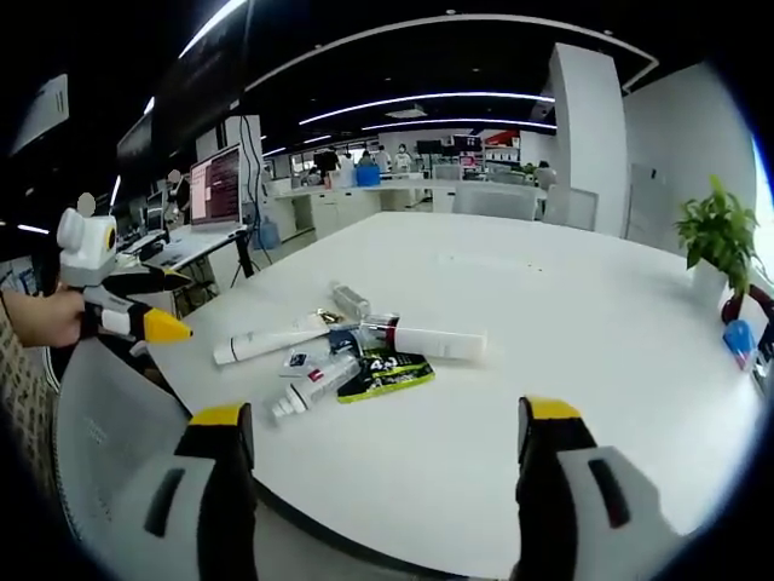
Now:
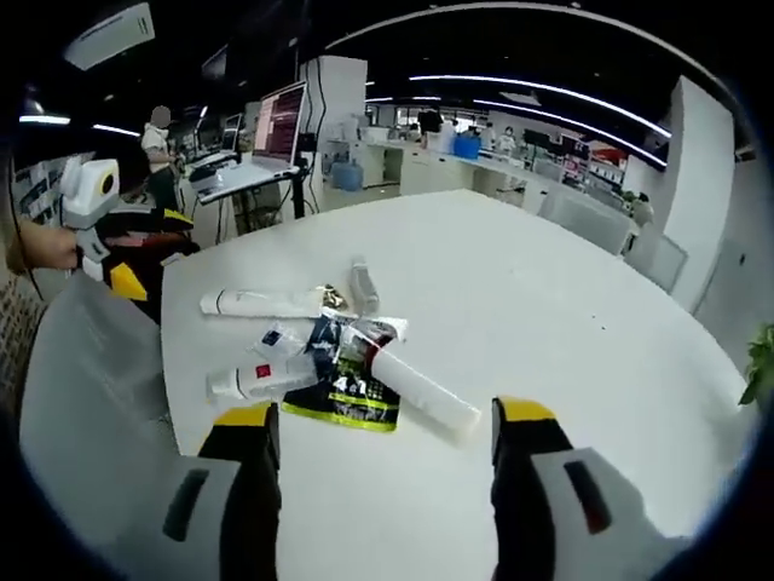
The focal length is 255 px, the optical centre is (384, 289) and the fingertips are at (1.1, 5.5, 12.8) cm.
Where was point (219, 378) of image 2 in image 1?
[277, 398]
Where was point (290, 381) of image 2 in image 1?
[341, 374]
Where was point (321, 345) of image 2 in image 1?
[343, 349]
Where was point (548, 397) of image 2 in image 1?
[534, 334]
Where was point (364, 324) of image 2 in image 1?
[371, 320]
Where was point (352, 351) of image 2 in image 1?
[371, 341]
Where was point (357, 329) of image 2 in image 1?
[369, 323]
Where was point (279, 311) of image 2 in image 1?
[292, 338]
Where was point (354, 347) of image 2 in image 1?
[372, 338]
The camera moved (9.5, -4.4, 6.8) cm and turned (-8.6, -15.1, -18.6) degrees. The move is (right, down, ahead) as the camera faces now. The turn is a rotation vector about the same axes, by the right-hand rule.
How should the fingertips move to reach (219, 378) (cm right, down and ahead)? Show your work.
Same point in image 1: (277, 398)
Lens distortion: too large to triangulate
Estimated depth ≈ 21.4 cm
Right of the camera ≈ -17.3 cm
Down from the camera ≈ 9.2 cm
From the fingertips = (right, down, depth) - fingertips = (-17.3, 9.2, 21.4) - (1.1, 5.5, 12.8) = (-18.4, 3.7, 8.6) cm
Would the fingertips close on that exact spot? no
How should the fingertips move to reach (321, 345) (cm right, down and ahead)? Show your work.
Same point in image 1: (343, 349)
Lens distortion: small
Corrected for the turn = (343, 349) rotated by (8.6, 15.1, 18.6) degrees = (399, 305)
Parallax in x = 399 - 321 = 78 px
Pixels from centre = 399 - 384 = 15 px
Depth = (focal length · move right - pixels from centre · move ahead) / parallax = (255 · 9.5 - 15 · 6.8) / 78 = (2422.5 - 102) / 78 = 2320.5 / 78 = 29.8 cm
Right of the camera ≈ -7.7 cm
Down from the camera ≈ 6.7 cm
From the fingertips = (right, down, depth) - fingertips = (-7.7, 6.7, 29.8) - (1.1, 5.5, 12.8) = (-8.8, 1.2, 17.0) cm
Would the fingertips close on that exact spot? no
